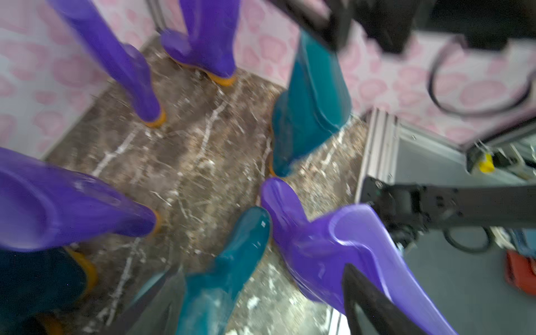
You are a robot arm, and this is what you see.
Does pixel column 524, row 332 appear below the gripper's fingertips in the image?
yes
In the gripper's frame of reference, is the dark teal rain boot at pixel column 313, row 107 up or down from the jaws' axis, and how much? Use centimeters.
4.6 up
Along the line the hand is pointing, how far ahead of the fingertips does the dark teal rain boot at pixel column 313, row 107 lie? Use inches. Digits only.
6.6
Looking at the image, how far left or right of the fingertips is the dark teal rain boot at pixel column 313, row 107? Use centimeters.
6.2 right
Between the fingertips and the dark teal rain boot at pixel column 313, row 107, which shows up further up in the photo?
the dark teal rain boot at pixel column 313, row 107
